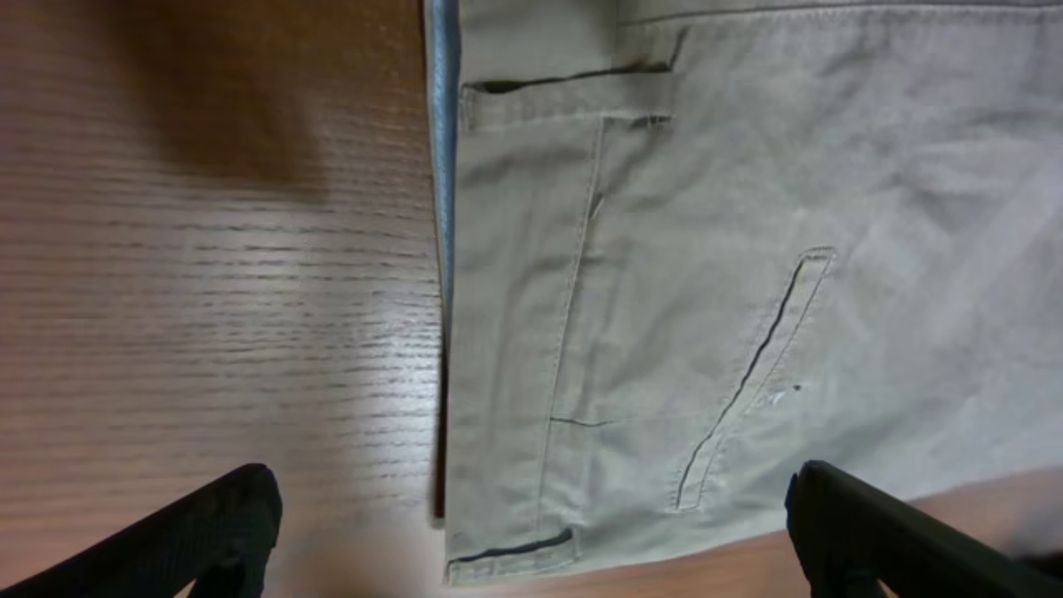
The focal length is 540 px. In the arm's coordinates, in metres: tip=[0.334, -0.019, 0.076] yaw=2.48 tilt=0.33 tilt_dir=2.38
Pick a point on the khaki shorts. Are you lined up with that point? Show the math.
Khaki shorts: pixel (758, 251)
Going straight down, the gripper lands at: (448, 296)
Offset right in the picture: about 0.090 m
Offset up in the picture: about 0.013 m
Picture right, in the arm's axes = (cos(yaw), sin(yaw)) = (cos(2.48), sin(2.48)) = (-0.789, 0.614)
Picture up, in the arm's axes = (-sin(yaw), cos(yaw)) = (-0.614, -0.789)
Move = offset right * picture right + offset up * picture up = 0.090 * (-0.789, 0.614) + 0.013 * (-0.614, -0.789) = (-0.079, 0.045) m
Goal = tip + move = (0.334, -0.019) + (-0.079, 0.045) = (0.255, 0.026) m
Length of the move = sqrt((-0.079)^2 + 0.045^2) = 0.091 m
Lined up (within 0.02 m)? 0.091 >= 0.02, so no
